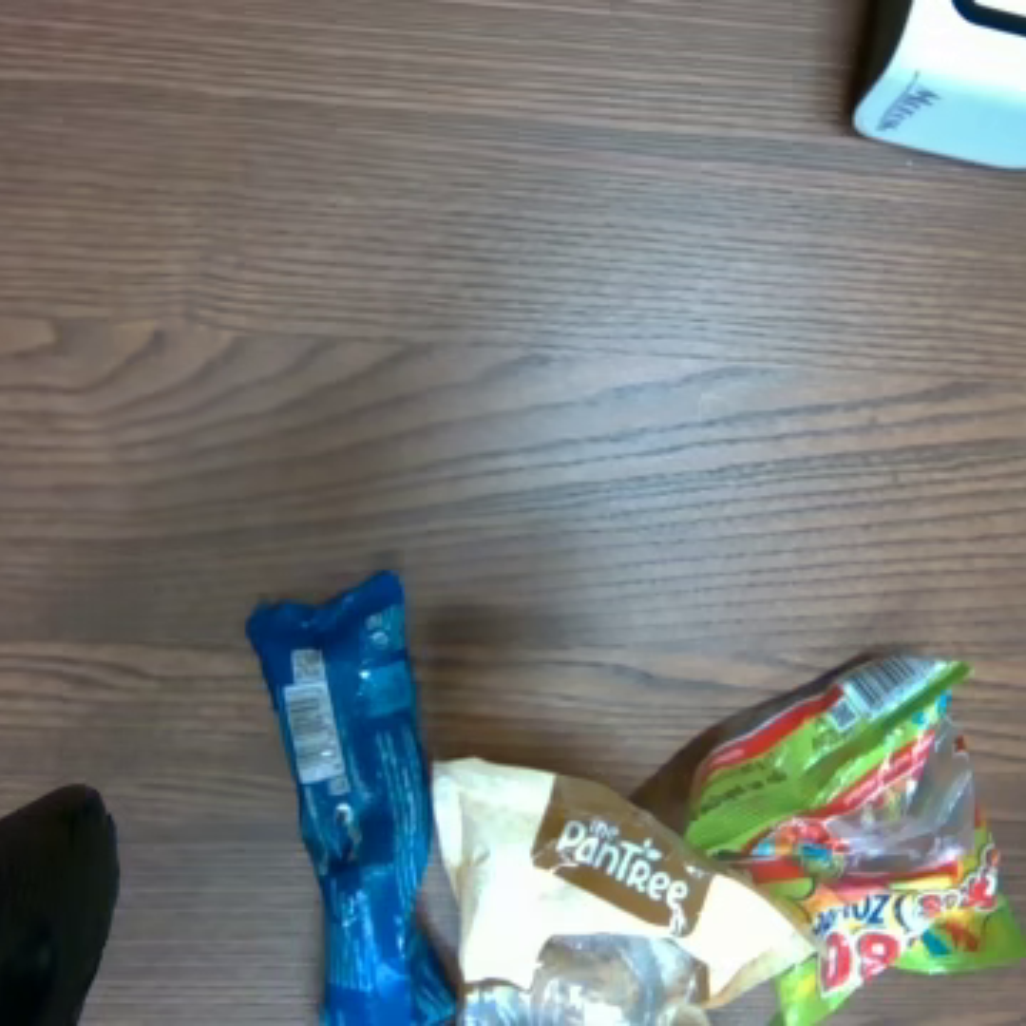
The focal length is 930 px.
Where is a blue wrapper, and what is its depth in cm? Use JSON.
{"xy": [329, 645], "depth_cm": 34.7}
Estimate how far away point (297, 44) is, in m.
0.35
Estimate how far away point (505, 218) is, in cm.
36.7
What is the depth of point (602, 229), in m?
0.37
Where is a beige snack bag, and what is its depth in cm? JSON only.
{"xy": [619, 936], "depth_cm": 35.1}
